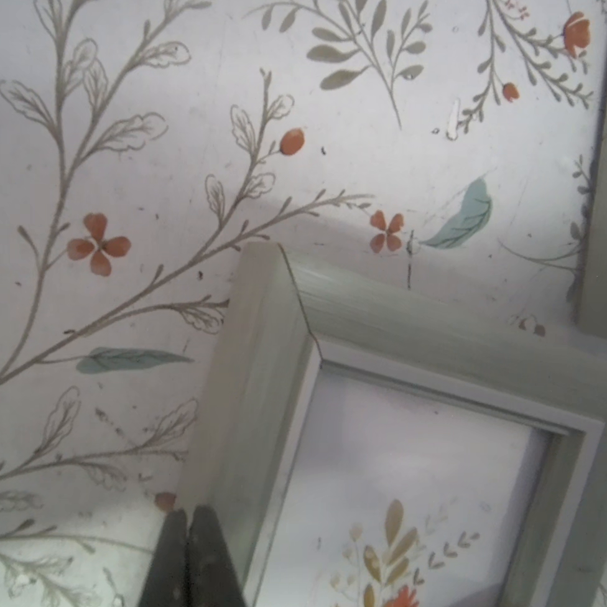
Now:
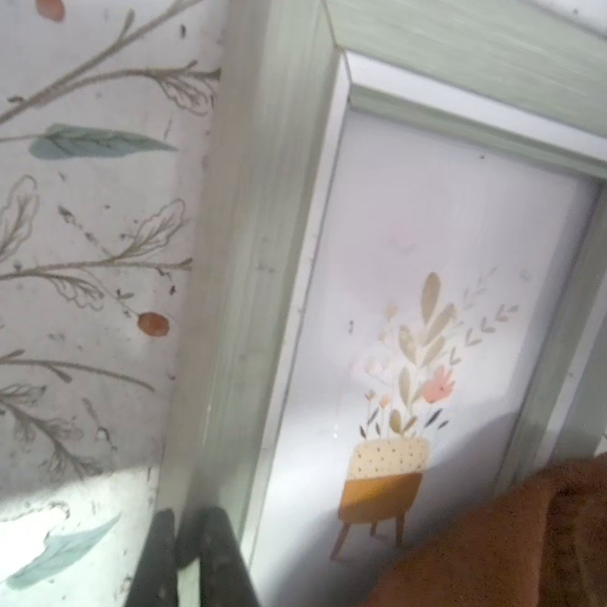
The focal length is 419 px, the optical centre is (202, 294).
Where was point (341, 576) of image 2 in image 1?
out of view
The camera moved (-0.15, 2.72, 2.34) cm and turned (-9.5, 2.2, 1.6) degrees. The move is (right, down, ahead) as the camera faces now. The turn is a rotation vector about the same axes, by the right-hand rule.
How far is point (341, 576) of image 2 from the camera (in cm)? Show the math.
In image 1: out of view, so can't triangulate
Depth by eye ≈ 13.5 cm
